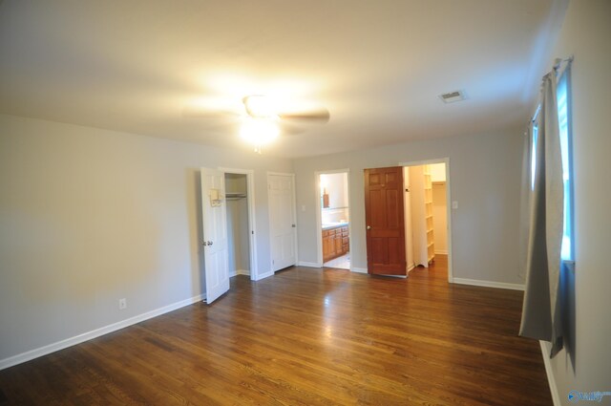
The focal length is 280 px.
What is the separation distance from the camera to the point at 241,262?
6.11 m

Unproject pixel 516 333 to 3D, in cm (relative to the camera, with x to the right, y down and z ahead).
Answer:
(225, 139, 301)

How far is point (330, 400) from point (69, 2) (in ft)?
9.45

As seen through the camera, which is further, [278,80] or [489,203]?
[489,203]

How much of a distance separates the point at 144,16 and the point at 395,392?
9.74ft

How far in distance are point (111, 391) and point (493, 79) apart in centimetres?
417

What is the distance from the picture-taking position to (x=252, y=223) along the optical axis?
5.58 metres

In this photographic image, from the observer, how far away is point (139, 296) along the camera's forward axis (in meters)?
3.79

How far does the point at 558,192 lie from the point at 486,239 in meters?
3.55

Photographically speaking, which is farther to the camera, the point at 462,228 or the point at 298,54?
the point at 462,228

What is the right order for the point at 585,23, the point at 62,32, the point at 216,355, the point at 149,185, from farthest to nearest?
the point at 149,185 > the point at 216,355 > the point at 62,32 > the point at 585,23

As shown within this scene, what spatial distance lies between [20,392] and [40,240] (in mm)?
1394

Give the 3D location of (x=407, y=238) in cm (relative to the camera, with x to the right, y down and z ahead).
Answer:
(194, 68, 542)

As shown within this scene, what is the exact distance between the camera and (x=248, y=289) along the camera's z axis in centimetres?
498

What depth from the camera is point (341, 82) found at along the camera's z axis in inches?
92.9

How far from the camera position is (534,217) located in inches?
71.2

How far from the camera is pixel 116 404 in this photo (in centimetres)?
222

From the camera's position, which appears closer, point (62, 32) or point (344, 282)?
point (62, 32)

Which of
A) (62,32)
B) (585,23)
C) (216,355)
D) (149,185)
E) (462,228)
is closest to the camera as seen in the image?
(585,23)

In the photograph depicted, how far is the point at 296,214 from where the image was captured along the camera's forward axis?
661cm

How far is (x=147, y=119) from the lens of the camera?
3170 millimetres

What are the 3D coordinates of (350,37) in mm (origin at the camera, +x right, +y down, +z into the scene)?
(275, -1000, 1717)

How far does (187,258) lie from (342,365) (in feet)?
9.34
